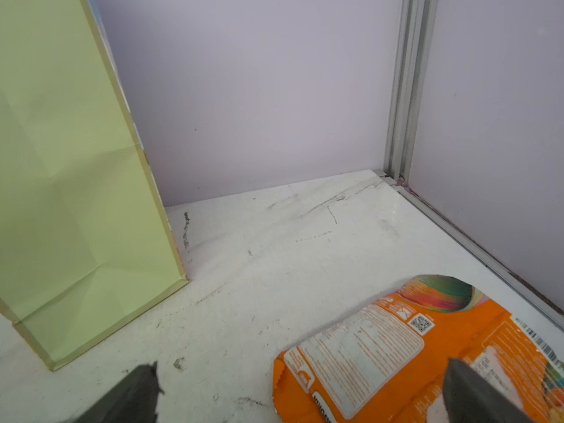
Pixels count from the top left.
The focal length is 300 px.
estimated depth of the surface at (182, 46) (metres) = 0.34
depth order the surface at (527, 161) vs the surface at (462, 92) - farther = surface at (462, 92)
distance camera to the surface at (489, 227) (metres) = 0.35
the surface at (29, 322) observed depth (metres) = 0.20
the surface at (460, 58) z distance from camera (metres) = 0.35
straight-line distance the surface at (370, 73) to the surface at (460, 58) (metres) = 0.11
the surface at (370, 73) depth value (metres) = 0.42
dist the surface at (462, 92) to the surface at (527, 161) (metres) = 0.11
